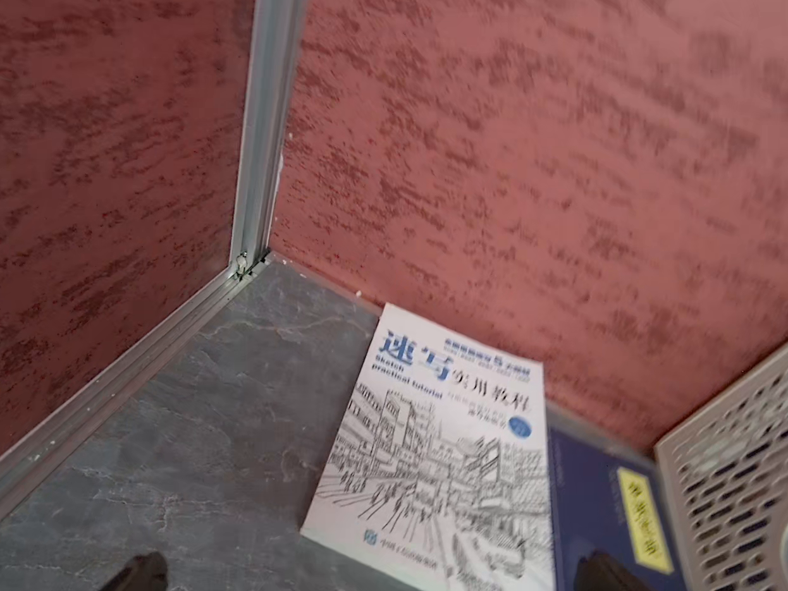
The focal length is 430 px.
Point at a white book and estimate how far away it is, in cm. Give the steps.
Position in the image: (432, 502)
Edges: (340, 425), (551, 507)
Size in the image = √((551 − 340)² + (507 − 425)²) = 226 px
Physical size ≈ 19.1 cm
Distance = focal length × physical size / size in the image = 430 × 19.1 / 226 = 36.3 cm
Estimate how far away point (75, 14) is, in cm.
22.5
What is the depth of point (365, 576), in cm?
29.8
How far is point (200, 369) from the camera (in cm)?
36.6
